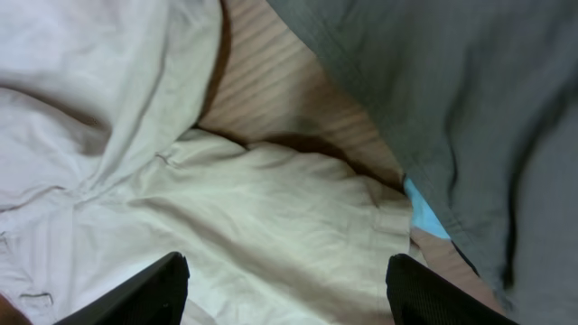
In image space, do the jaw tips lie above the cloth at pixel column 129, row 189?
No.

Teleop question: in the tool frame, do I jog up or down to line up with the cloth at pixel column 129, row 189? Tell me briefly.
Shift down.

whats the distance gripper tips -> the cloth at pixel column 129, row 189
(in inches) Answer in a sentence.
The cloth at pixel column 129, row 189 sits 10.2 inches from the gripper's fingertips.

